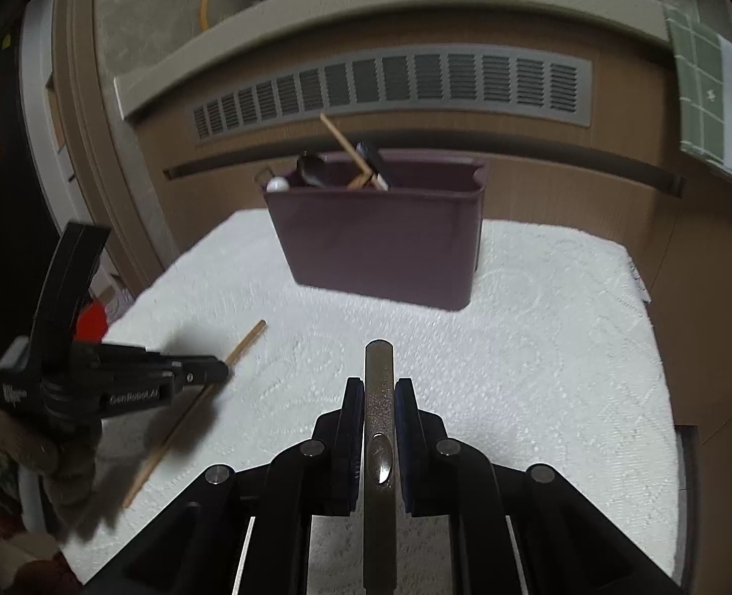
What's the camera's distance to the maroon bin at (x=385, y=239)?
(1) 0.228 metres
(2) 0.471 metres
1

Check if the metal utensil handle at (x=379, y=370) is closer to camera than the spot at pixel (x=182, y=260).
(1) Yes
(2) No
1

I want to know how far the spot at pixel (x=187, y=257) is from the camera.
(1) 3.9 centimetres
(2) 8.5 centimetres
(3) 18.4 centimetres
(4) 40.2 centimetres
4

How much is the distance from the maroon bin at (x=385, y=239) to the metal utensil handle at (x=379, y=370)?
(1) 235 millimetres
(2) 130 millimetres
2

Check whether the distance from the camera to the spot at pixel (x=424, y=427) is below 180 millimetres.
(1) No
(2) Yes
2

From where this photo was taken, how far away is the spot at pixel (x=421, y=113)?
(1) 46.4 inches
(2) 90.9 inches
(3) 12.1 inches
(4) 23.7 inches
3

